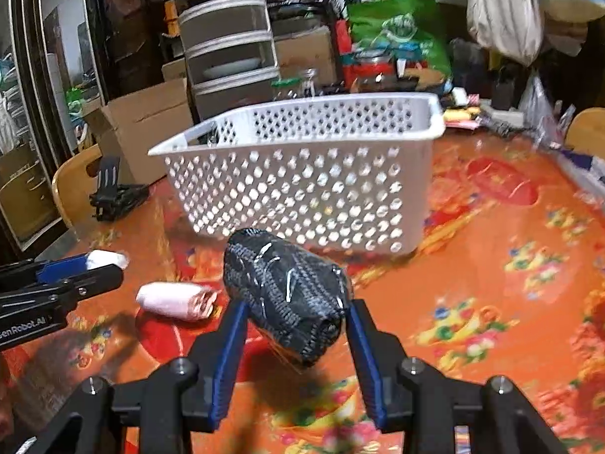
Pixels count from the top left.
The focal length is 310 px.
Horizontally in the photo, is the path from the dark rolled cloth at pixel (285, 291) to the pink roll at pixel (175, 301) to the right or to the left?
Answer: Left
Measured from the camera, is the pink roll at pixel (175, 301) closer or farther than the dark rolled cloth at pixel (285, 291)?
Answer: Farther
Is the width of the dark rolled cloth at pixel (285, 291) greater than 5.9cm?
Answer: No
